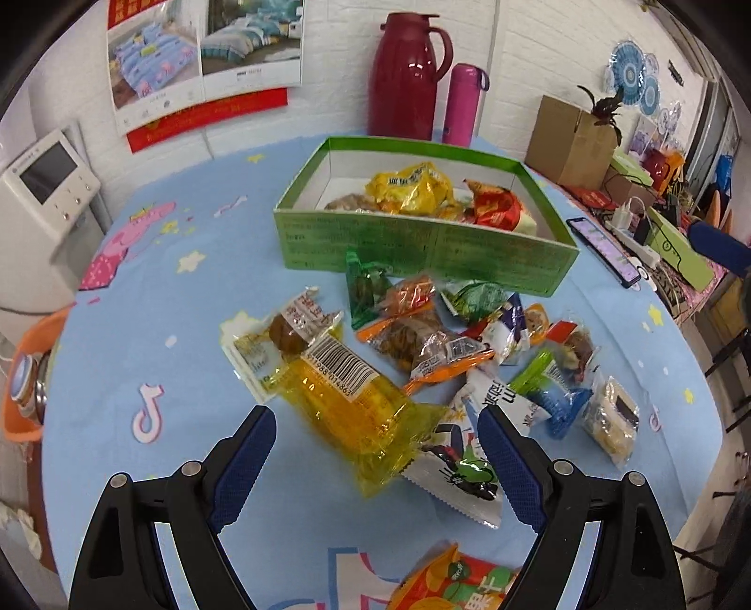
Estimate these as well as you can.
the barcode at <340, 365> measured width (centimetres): 2.2
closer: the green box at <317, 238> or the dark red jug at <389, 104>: green box
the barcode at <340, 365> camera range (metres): 0.171
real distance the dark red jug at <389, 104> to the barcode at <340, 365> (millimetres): 512
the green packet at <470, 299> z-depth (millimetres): 216
